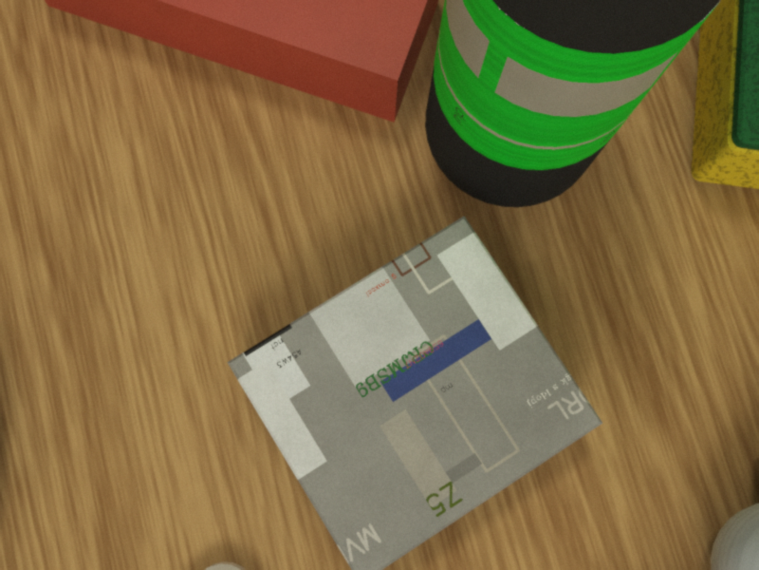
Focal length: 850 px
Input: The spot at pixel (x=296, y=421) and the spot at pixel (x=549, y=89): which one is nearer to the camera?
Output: The spot at pixel (x=549, y=89)
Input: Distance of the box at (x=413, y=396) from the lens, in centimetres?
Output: 24.8 cm
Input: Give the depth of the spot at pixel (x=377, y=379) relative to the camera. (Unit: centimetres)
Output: 24.9 cm
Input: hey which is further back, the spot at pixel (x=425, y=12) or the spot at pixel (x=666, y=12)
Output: The spot at pixel (x=425, y=12)
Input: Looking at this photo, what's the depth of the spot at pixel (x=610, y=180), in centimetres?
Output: 29.1 cm
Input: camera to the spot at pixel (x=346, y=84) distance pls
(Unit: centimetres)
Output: 27.6 cm
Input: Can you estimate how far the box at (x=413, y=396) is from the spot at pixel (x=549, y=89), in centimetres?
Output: 9.8 cm
